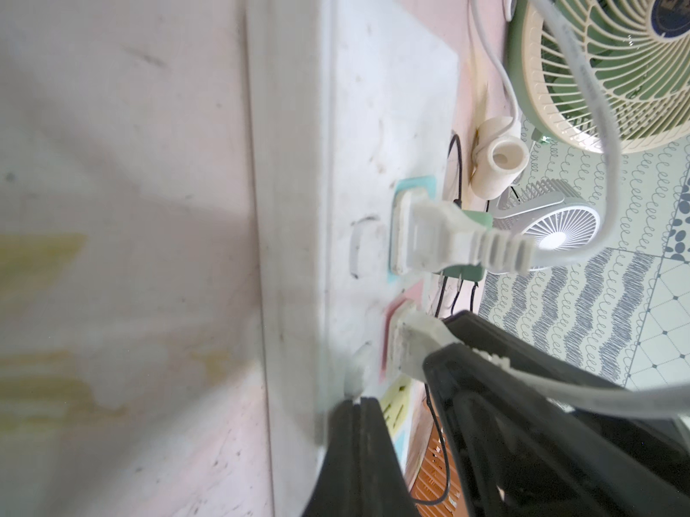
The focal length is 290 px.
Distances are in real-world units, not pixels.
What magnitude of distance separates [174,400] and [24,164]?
2.21 inches

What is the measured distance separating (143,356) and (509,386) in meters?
0.099

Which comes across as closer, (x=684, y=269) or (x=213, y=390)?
(x=213, y=390)

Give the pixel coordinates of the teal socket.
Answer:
[417,184]

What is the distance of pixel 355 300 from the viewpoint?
0.086 metres

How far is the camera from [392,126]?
78mm

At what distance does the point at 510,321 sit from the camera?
608 millimetres

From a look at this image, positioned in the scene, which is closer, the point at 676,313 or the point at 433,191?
the point at 433,191

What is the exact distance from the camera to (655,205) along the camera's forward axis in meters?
0.471

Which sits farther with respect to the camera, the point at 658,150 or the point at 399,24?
the point at 658,150

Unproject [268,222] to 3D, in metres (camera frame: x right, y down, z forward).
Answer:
(-0.020, -0.009, 0.078)

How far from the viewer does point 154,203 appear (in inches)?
2.41

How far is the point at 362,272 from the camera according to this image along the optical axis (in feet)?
0.281

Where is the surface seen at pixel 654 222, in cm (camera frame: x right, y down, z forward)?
(53.9, -5.9, 47.3)

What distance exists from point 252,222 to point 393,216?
1.67 inches

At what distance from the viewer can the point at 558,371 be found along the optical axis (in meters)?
0.101

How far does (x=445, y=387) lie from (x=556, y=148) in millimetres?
643

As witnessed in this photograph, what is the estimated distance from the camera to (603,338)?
51.9cm

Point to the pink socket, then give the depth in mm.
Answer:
(390, 334), 111 mm
